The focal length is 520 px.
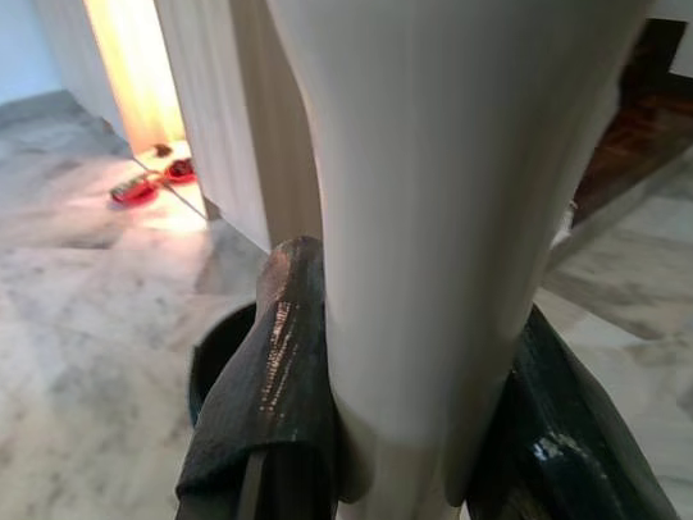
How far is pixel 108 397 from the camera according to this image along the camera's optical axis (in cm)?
104.4

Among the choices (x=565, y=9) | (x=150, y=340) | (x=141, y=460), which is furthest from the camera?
(x=150, y=340)

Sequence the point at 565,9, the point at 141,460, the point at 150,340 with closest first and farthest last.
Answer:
the point at 565,9 → the point at 141,460 → the point at 150,340

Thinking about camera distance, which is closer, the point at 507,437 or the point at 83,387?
the point at 507,437

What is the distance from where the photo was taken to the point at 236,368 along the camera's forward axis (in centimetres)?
6.4

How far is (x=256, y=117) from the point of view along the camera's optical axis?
1081 mm

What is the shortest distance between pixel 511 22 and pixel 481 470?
52mm

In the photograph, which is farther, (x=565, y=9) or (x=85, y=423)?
(x=85, y=423)

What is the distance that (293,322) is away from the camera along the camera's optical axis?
65 millimetres

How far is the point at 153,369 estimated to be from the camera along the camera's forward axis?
43.28 inches

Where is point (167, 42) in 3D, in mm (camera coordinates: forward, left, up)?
(1253, 432, 525)

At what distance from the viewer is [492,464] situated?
0.062 metres

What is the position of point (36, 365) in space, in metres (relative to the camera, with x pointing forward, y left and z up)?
(1.130, 0.663, -0.226)

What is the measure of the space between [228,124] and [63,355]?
2.040 ft

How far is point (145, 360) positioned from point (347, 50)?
1172mm

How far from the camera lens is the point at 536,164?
5.9 cm

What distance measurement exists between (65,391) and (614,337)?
1133 millimetres

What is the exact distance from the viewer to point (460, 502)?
0.074 meters

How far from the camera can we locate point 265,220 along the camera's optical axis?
4.024ft

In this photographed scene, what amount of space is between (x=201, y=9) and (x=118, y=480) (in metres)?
0.897

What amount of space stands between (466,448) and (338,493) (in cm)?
1.9

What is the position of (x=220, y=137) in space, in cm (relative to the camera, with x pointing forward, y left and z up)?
(123.8, 29.6, 29.1)

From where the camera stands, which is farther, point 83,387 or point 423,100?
point 83,387
